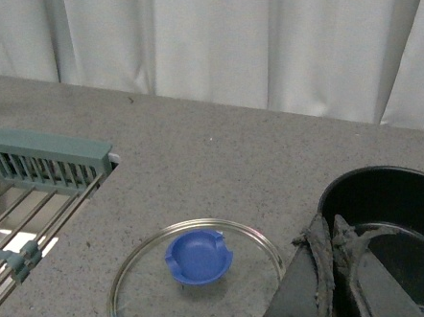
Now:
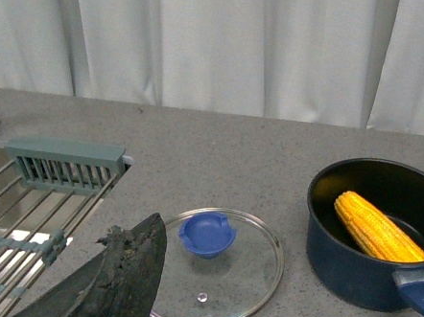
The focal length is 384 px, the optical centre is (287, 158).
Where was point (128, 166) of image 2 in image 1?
[114, 164]
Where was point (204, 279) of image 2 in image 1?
[195, 307]
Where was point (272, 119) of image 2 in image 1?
[277, 112]
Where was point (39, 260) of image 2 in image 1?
[10, 275]
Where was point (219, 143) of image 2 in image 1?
[217, 139]
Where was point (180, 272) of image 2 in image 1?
[168, 298]
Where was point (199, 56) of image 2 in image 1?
[195, 40]
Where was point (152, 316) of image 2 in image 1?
out of view
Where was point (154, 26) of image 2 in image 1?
[146, 6]
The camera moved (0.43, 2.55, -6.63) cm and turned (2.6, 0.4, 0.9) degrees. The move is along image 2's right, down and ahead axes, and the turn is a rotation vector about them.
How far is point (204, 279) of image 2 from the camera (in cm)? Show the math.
In image 1: (195, 307)
Lens distortion: small
Without the rotation = (195, 307) rotated by (-2.6, -0.4, -0.9) degrees = (193, 329)
Shift in y = 329 - 279 = 50 px
Pixels from centre = 329 - 158 = 171 px
Depth = (focal length * move down - pixels from centre * move ahead) / shift = (384 * 2.55 - 171 * (-6.63)) / 50 = (979.2 - (-1133.73)) / 50 = 2112.93 / 50 = 42.3 cm
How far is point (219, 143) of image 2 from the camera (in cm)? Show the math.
In image 1: (217, 139)
Lens distortion: small
Without the rotation = (217, 139) rotated by (-2.6, -0.4, -0.9) degrees = (214, 158)
Shift in y = 158 - 143 = 15 px
Pixels from centre = 158 - 158 = 0 px
Depth = (focal length * move down - pixels from centre * move ahead) / shift = (384 * 2.55 - 0 * (-6.63)) / 15 = (979.2 - 0) / 15 = 979.2 / 15 = 65.3 cm
